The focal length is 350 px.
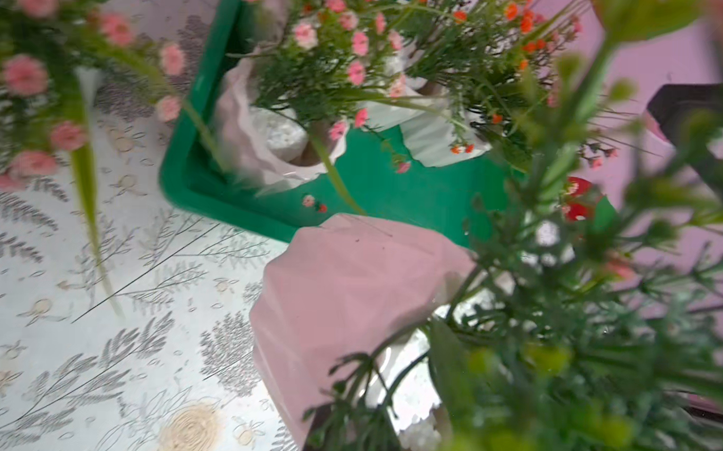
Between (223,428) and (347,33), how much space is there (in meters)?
0.271

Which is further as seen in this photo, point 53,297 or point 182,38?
point 182,38

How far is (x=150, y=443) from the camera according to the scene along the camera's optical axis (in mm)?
245

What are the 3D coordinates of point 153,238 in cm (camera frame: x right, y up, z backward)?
(-14.8, -0.8, -25.1)

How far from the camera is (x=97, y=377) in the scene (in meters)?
0.230

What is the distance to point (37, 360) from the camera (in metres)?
0.213

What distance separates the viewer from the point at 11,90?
11.8 cm

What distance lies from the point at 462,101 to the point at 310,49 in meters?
0.182

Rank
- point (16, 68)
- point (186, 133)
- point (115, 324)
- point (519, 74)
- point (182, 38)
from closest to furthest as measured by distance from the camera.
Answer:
point (16, 68) < point (186, 133) < point (115, 324) < point (182, 38) < point (519, 74)

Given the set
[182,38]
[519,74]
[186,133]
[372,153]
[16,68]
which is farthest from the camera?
[372,153]

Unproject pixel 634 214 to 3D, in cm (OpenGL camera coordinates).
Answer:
(7.1, 0.3, -9.3)

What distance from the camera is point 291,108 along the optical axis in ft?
0.726

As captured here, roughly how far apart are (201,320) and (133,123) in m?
0.142

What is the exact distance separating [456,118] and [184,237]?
0.247 metres

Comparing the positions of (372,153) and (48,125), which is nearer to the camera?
(48,125)

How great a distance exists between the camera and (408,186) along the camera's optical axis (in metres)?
0.389

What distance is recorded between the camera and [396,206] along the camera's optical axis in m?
0.377

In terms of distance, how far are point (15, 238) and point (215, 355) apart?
0.468 feet

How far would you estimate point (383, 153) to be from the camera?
1.215 ft

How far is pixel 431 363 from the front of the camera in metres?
0.106

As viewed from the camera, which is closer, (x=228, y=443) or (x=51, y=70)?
(x=51, y=70)

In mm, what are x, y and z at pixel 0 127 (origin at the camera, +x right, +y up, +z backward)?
(-127, 32, -122)

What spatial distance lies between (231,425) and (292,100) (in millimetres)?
231
